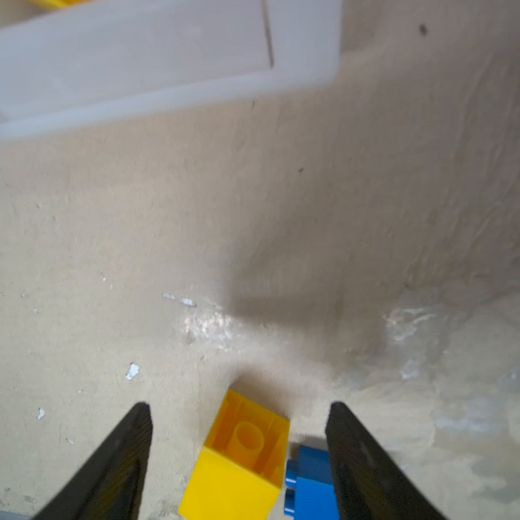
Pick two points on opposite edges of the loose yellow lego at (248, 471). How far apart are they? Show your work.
Physical size ≈ 3.3 cm
Endpoints: (200, 451), (283, 486)
Apparent size = √((283 - 200)² + (486 - 451)²) = 90 px
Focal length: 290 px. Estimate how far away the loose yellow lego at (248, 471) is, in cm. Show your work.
Distance = focal length × physical size / apparent size = 290 × 3.3 / 90 = 10.6 cm
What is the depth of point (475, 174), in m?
0.094
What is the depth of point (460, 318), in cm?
10.5
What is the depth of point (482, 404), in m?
0.110
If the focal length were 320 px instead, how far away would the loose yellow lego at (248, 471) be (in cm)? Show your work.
Distance = focal length × physical size / apparent size = 320 × 3.3 / 90 = 11.7 cm
